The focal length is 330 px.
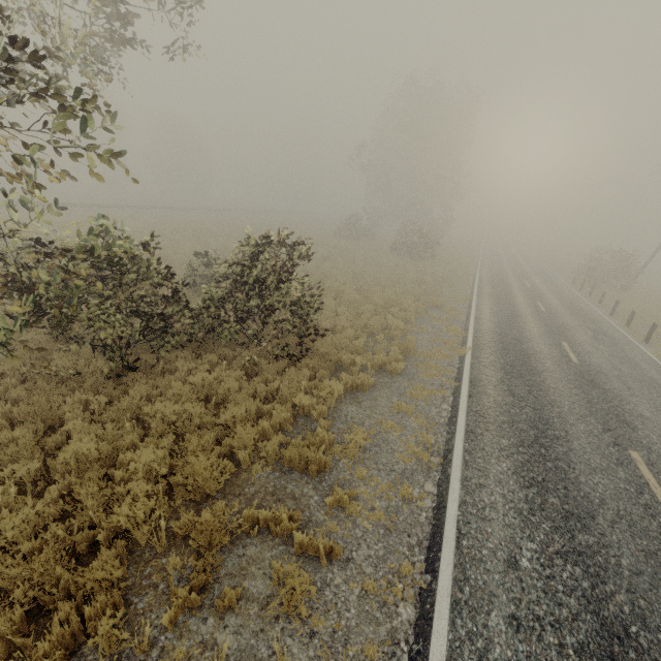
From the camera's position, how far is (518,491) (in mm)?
6004

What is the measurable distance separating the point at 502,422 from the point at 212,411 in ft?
22.4

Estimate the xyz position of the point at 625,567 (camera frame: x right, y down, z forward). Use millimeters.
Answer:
(4315, 3468, 4836)

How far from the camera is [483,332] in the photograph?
1402 centimetres

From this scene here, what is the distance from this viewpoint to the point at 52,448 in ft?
19.5

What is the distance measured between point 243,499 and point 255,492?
23cm

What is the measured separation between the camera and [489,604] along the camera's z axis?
13.8 feet

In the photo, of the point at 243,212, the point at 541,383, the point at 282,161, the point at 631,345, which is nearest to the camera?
the point at 541,383

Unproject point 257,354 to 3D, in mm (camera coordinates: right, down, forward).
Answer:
(-2157, 719, 9789)

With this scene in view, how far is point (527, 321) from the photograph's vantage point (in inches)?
630

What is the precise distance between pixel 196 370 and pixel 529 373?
33.1 feet

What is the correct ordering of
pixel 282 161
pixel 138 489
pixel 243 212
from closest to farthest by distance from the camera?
pixel 138 489 → pixel 243 212 → pixel 282 161

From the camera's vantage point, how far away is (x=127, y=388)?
302 inches

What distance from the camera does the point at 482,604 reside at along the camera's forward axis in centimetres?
421

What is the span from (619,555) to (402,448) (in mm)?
3588

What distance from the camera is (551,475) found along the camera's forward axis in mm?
6441

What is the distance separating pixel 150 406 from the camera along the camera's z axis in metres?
6.51

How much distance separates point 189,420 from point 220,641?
388 centimetres

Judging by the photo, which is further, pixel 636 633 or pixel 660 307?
pixel 660 307

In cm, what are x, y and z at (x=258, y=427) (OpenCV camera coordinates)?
(-147, 198, 677)

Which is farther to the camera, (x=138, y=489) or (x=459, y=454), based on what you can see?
(x=459, y=454)

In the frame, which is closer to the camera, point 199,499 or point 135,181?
point 135,181

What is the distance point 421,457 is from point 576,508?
2666 mm
